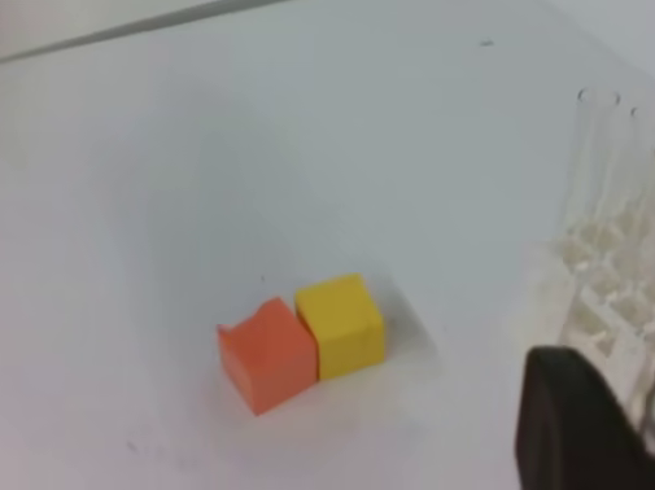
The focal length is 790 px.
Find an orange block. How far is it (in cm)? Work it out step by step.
Position in the image: (269, 353)
Opposite edges: (228, 376), (308, 332)
Apparent span = √((308 - 228)² + (376 - 332)²) = 91 px
True span ≈ 4.6 cm
Distance from the camera = focal length × true span / apparent span = 790 × 4.6 / 91 = 39.9 cm
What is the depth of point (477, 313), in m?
0.42
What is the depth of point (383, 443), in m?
0.37
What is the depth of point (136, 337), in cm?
41.9
